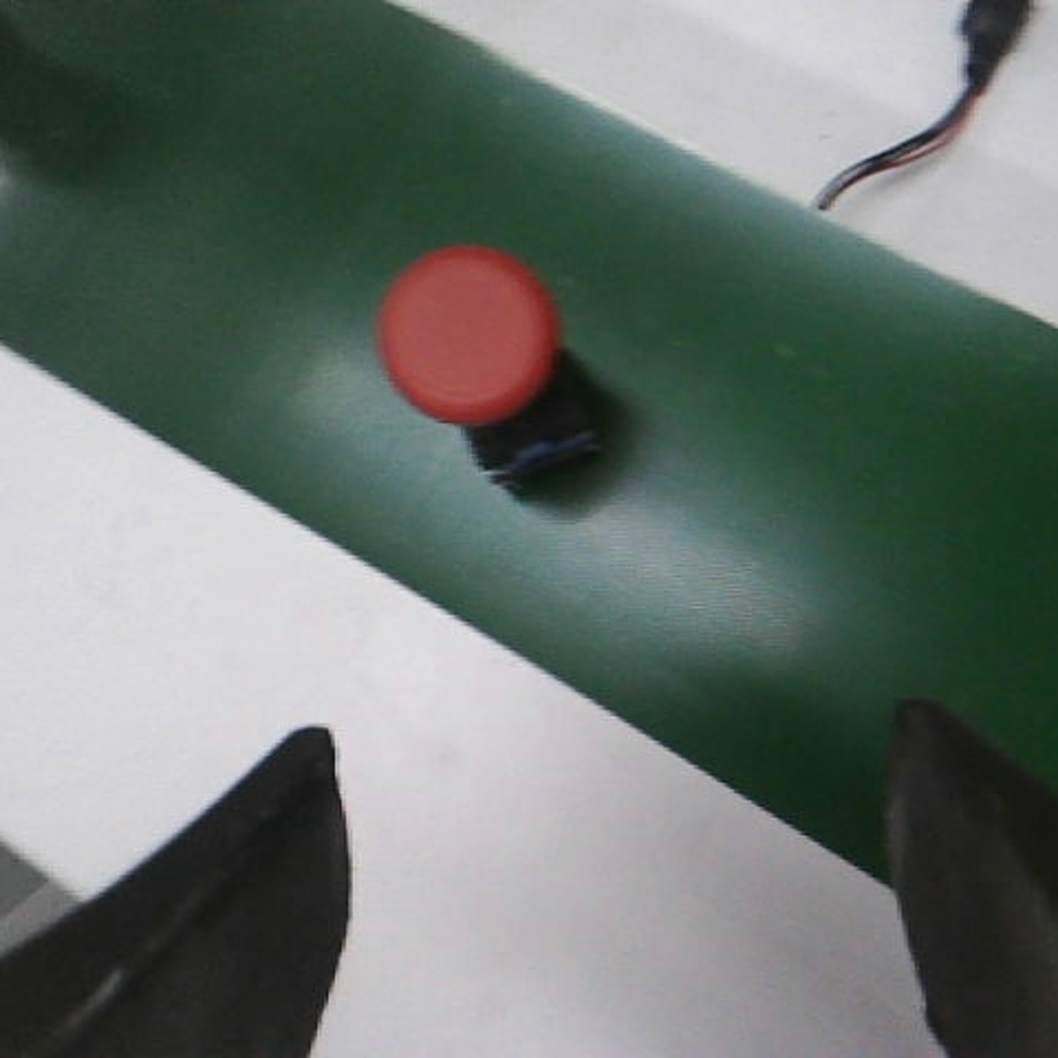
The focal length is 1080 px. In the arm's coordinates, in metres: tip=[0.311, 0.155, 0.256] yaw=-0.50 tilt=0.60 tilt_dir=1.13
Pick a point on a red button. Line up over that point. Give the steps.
Red button: pixel (466, 331)
Going straight down, the gripper lands at: (660, 782)
Error right in the image ≈ -0.031 m
Error up in the image ≈ 0.084 m
Image right, in the arm's axes = (cos(yaw), sin(yaw)) = (cos(-0.50), sin(-0.50)) = (0.878, -0.479)
Image up, in the arm's axes = (-sin(yaw), cos(yaw)) = (0.479, 0.878)
Move = error right * image right + error up * image up = -0.031 * (0.878, -0.479) + 0.084 * (0.479, 0.878) = (0.013, 0.089) m
Target = tip + move = (0.311, 0.155) + (0.013, 0.089) = (0.324, 0.244) m
Length of the move = sqrt(0.013^2 + 0.089^2) = 0.090 m
Lined up already (within 0.02 m)? 0.090 >= 0.02, so no
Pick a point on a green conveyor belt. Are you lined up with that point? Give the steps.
Green conveyor belt: pixel (878, 490)
Going straight down, the gripper lands at: (660, 782)
Error right in the image ≈ 0.060 m
Error up in the image ≈ 0.072 m
Image right, in the arm's axes = (cos(yaw), sin(yaw)) = (cos(-0.50), sin(-0.50)) = (0.878, -0.479)
Image up, in the arm's axes = (-sin(yaw), cos(yaw)) = (0.479, 0.878)
Move = error right * image right + error up * image up = 0.060 * (0.878, -0.479) + 0.072 * (0.479, 0.878) = (0.087, 0.034) m
Target = tip + move = (0.311, 0.155) + (0.087, 0.034) = (0.398, 0.189) m
Length of the move = sqrt(0.087^2 + 0.034^2) = 0.093 m
Lined up (within 0.02 m)? 0.093 >= 0.02, so no
